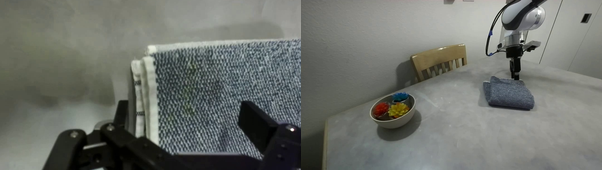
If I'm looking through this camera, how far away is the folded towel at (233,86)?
Its depth is about 18.5 centimeters.
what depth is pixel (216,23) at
I'd estimate 21.6 centimeters.
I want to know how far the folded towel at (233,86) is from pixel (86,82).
Roughly 12.8 centimeters.
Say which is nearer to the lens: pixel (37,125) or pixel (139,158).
Pixel (139,158), by the look of it.
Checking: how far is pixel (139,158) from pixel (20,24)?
Estimated: 12.8 centimeters.
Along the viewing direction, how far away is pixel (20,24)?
14.3 centimeters.
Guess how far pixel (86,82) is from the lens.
Maybe 16.5 centimeters.
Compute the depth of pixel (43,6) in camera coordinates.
I'd estimate 14.7 centimeters.
